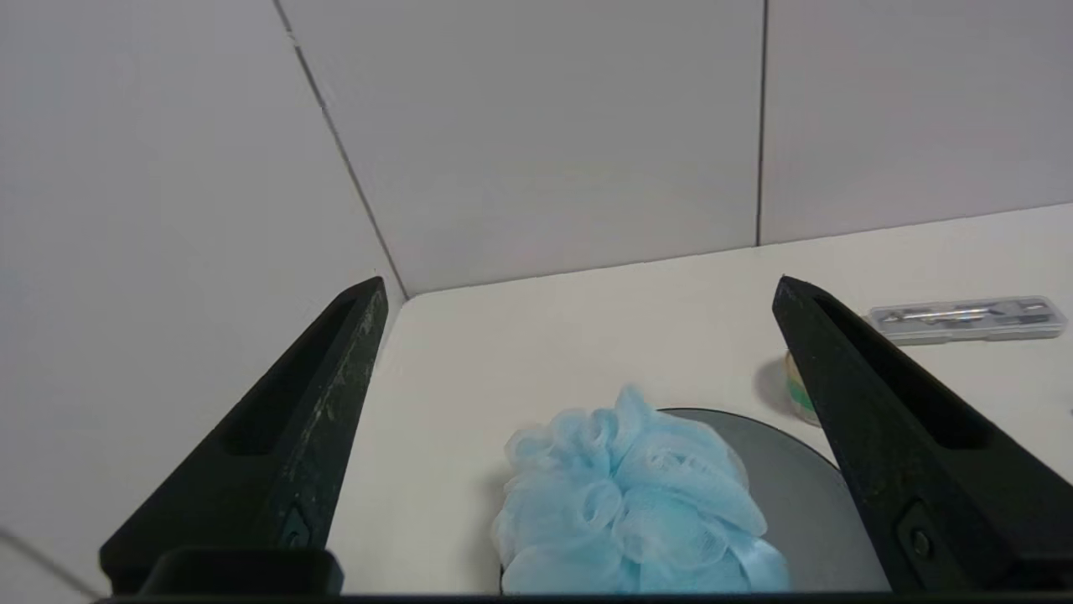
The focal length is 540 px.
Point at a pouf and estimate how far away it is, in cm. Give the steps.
Pixel: (628, 504)
Edge pixels: (503, 491), (750, 488)
Span in pixels = sqrt((750 - 503)**2 + (491 - 488)**2) = 247 px
Actual span ~ 12.5 cm
Distance = focal length * actual span / span in pixels = 540 * 12.5 / 247 = 27.3 cm
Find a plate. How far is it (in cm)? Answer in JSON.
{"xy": [797, 495], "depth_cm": 33.8}
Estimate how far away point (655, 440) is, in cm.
26.9
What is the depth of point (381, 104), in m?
0.514
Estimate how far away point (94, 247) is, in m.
0.279
